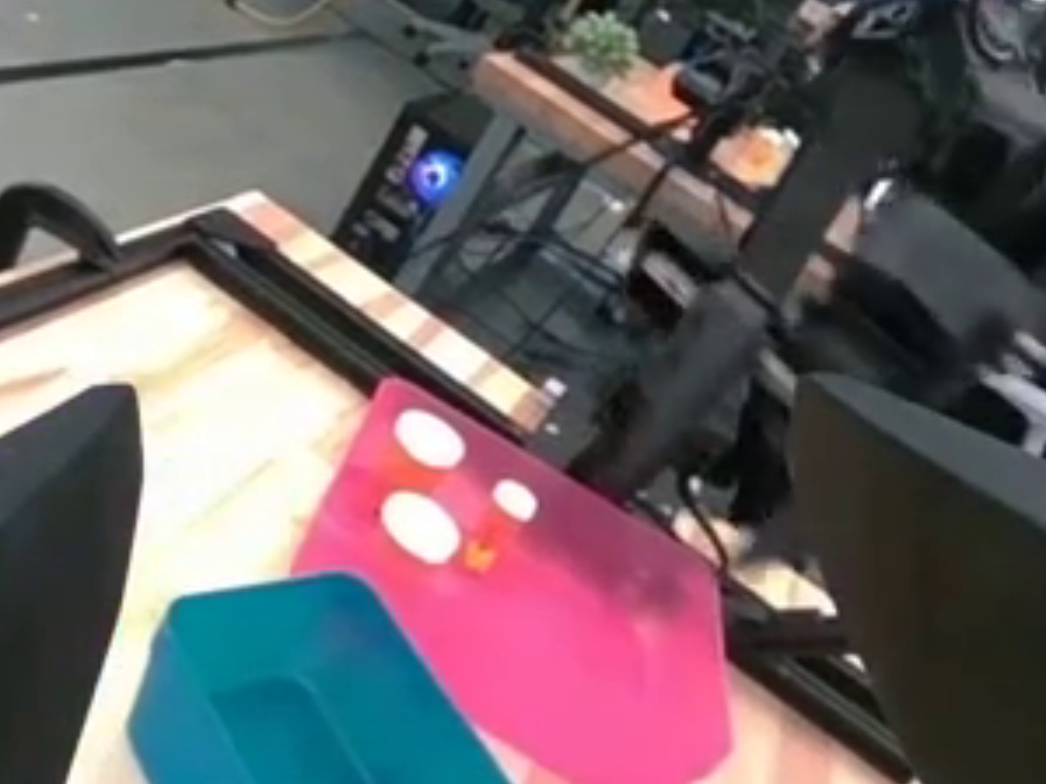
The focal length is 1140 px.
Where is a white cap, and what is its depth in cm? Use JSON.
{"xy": [411, 516], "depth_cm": 63.8}
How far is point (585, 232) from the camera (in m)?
3.21
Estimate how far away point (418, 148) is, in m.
2.94
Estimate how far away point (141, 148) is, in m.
3.13
